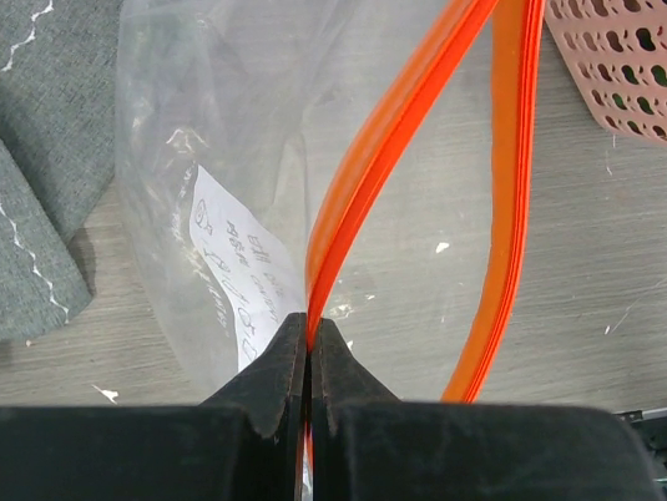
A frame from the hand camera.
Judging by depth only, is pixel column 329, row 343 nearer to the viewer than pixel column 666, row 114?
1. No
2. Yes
2

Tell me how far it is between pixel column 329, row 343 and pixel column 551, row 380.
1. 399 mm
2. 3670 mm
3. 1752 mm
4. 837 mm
1

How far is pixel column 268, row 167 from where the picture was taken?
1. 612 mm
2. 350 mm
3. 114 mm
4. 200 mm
2

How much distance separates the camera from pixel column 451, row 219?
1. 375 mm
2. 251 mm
1

